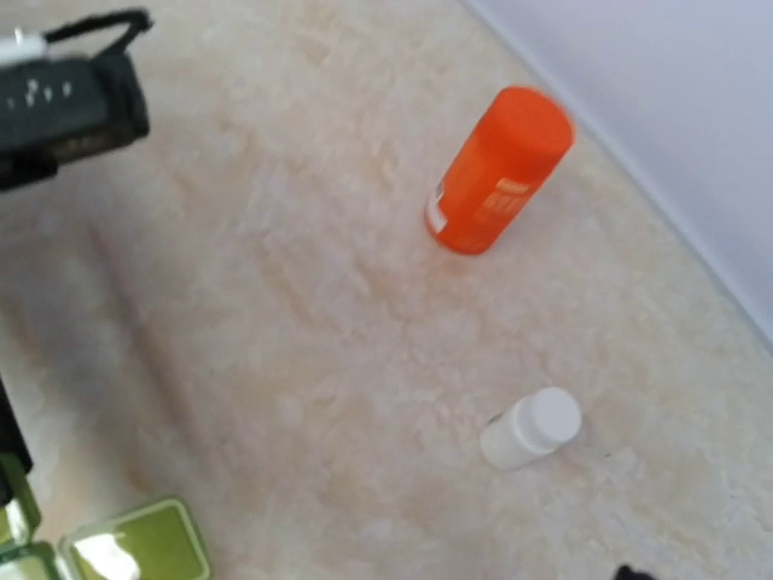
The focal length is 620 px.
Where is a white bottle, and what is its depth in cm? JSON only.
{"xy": [544, 422], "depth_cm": 29.9}
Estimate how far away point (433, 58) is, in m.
0.506
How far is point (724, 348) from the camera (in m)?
0.454
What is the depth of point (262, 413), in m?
0.315
